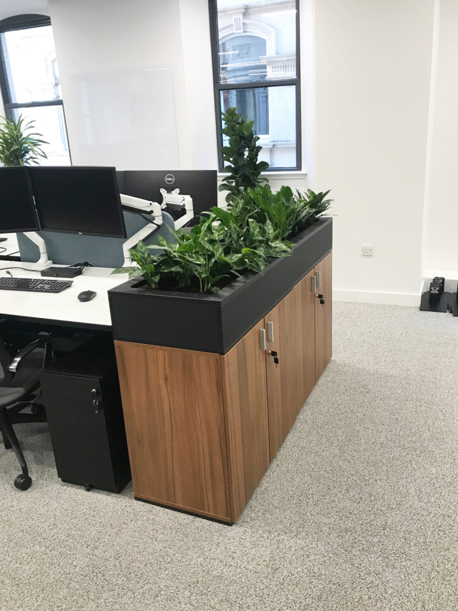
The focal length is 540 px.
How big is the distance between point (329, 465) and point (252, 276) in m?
0.89

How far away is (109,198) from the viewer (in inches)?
96.6

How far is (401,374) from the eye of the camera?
9.64 ft

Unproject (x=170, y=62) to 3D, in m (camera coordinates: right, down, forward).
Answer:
(-0.49, -2.04, 4.52)

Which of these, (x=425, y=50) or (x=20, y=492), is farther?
(x=425, y=50)

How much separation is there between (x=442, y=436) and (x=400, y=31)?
257 cm

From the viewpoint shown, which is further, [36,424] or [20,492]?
[36,424]

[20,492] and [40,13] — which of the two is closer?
[20,492]

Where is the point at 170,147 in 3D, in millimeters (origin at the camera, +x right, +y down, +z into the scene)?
(-513, -1387, 4719)

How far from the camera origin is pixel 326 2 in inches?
140

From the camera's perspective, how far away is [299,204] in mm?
2548

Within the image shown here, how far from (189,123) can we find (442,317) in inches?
102

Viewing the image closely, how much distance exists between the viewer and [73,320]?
80.0 inches

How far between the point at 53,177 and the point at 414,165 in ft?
7.80

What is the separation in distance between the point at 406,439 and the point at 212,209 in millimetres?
1298

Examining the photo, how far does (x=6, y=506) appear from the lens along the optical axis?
205cm

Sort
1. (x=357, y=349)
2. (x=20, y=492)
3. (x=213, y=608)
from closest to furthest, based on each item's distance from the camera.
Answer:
(x=213, y=608), (x=20, y=492), (x=357, y=349)

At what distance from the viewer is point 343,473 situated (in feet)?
7.06

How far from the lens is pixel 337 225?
399 centimetres

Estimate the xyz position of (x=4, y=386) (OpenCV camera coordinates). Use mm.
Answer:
(-890, 320, 2148)

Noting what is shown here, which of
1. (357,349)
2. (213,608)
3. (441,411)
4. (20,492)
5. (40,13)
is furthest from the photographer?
(40,13)

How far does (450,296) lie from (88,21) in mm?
3821

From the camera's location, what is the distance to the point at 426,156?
11.8 ft
